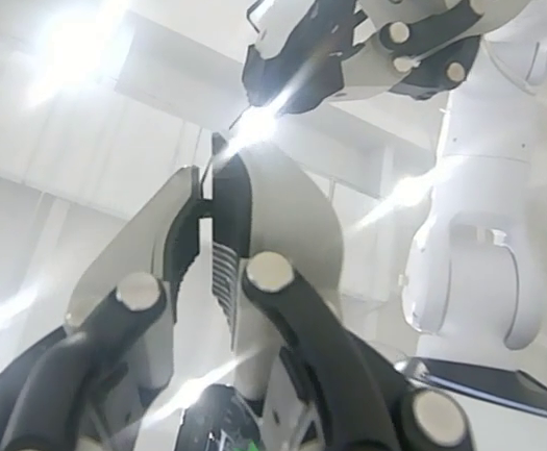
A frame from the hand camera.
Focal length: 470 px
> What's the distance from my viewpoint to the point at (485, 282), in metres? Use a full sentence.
Looking through the camera, the point at (485, 282) is about 0.515 m away.
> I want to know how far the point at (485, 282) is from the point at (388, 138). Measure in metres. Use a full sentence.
Taking depth into account, the point at (485, 282) and the point at (388, 138) are 5.090 m apart.
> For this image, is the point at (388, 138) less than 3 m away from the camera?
No
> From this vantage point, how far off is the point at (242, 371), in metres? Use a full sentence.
The camera is separated from the point at (242, 371) by 0.098 m.
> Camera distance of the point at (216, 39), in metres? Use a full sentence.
In camera coordinates, the point at (216, 39) has a depth of 5.218 m.
